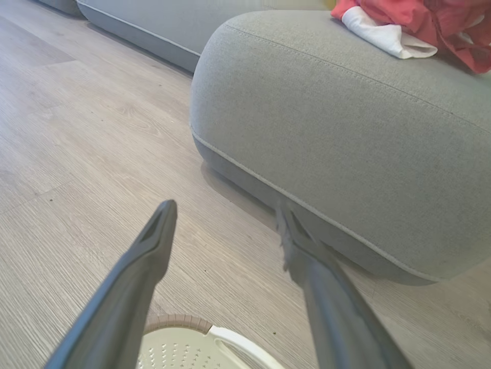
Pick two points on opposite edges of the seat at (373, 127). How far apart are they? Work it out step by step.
Physical size ≈ 32.3 cm
Edge pixels: (331, 245), (398, 60)
Size in the image = √((398 − 331)² + (245 − 60)²) = 197 px
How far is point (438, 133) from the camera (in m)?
0.306
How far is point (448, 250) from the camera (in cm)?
34.7
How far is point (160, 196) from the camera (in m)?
0.557
